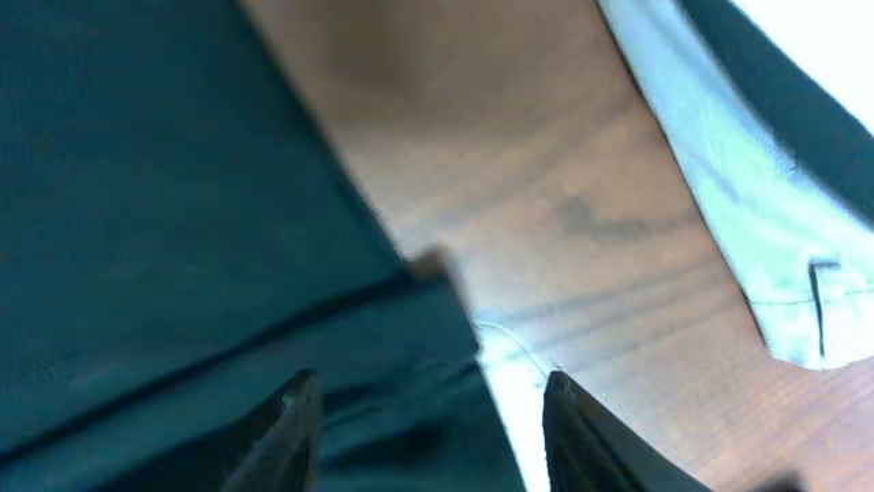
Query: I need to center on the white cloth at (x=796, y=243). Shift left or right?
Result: Right
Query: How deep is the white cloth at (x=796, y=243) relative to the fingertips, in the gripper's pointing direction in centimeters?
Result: About 10.1 centimeters
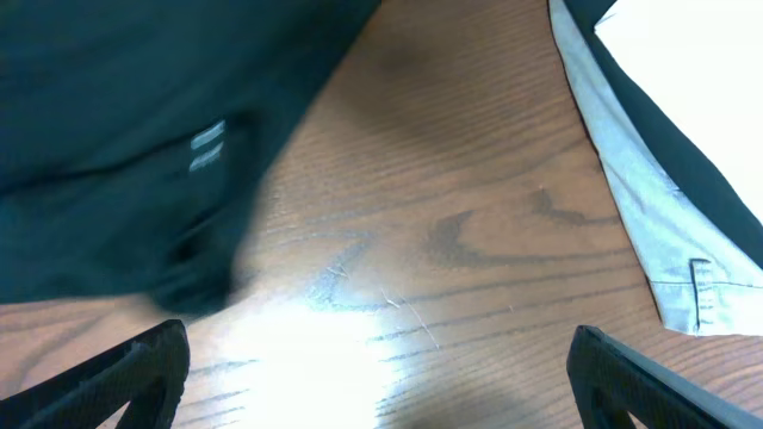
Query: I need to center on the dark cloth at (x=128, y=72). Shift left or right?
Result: Left
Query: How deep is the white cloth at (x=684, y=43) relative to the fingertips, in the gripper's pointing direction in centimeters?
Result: About 18.8 centimeters
